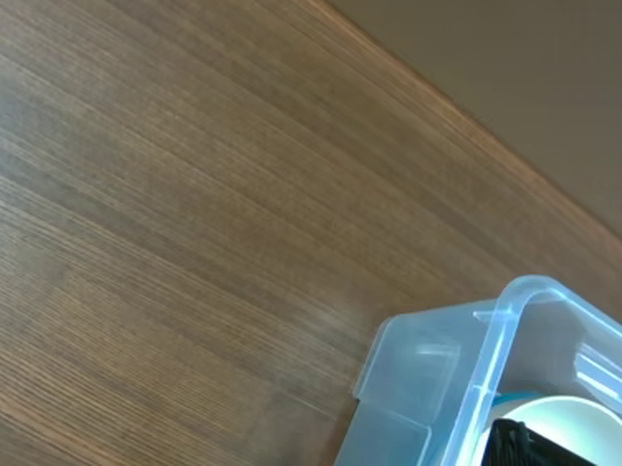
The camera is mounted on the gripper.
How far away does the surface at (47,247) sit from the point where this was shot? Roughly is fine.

That's 32 cm.

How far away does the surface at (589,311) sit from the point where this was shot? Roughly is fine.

That's 31 cm.

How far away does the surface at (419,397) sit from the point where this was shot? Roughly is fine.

That's 33 cm.

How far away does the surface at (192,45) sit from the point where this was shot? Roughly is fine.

That's 38 cm.

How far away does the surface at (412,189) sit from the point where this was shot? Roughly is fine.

That's 45 cm.

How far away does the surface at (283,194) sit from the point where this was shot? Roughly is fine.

That's 40 cm.

